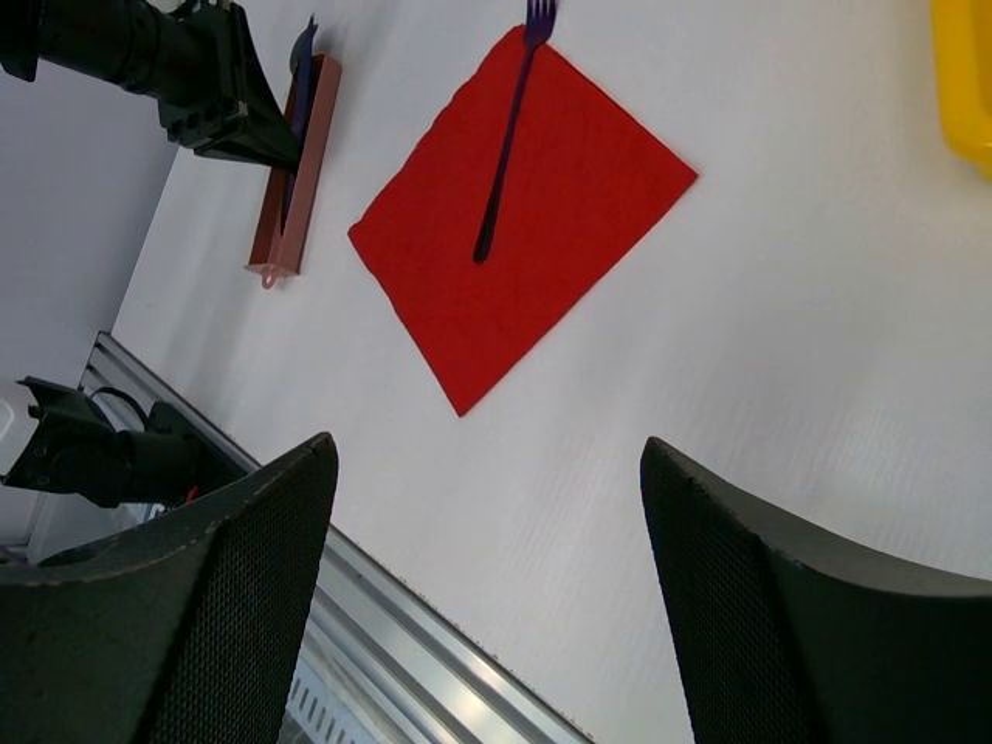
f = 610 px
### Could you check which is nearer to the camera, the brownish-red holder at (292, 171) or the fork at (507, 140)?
fork

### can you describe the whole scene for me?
a white tabletop has a red cloth laid out on it with a dark fork on top, and part of something yellow shows at the right edge. at the upper left, a black robot gripper is at a narrow brownish-red holder with dark utensils in it. two dark gripper fingers fill the bottom corners, and the table's metal edge runs along the lower left.

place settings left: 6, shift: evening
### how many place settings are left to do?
6 place settings

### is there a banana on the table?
no, there's no banana in view.

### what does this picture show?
a white table with a dark fork lying on a red napkin, and a black robot gripper reaching into a brownish-red holder.

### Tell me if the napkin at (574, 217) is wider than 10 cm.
yes

